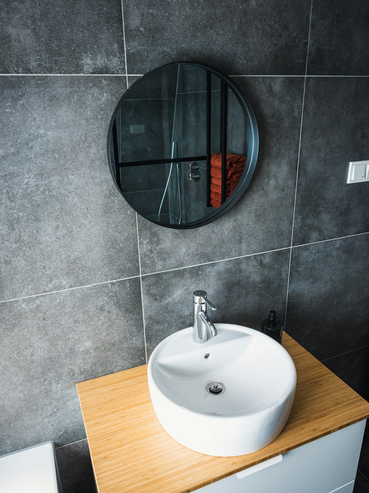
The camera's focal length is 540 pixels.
Going straight from the round wall mirror located at (183, 144) to the black soap dispenser located at (272, 327) covers 0.66 meters.
The width of the black mirror frame is 0.49 meters.
The black soap dispenser is approximately 0.07 meters in width.
The round wall mirror is approximately 0.50 meters in width.
